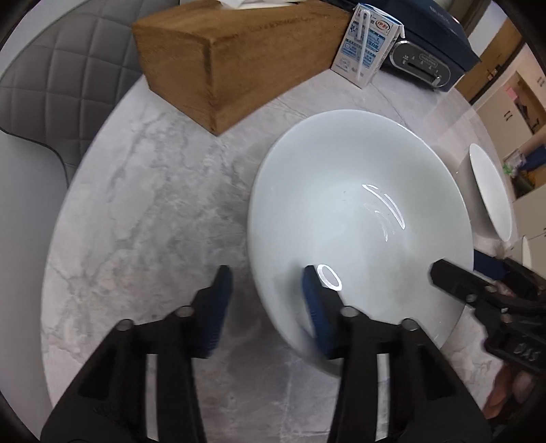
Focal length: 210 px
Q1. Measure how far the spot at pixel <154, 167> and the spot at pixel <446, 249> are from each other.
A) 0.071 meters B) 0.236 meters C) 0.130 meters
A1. B) 0.236 meters

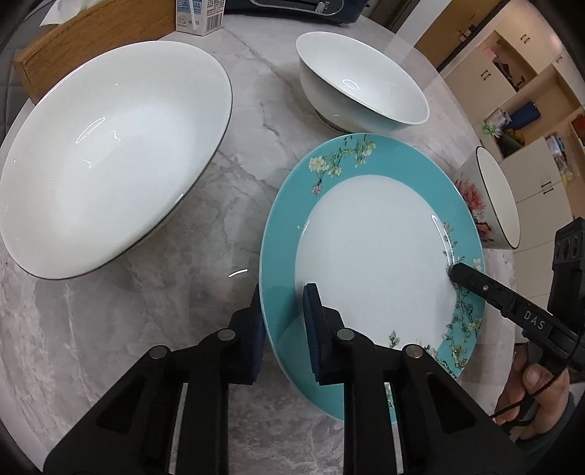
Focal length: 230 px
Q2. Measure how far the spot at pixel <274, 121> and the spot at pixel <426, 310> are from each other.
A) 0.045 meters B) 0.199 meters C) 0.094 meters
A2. B) 0.199 meters

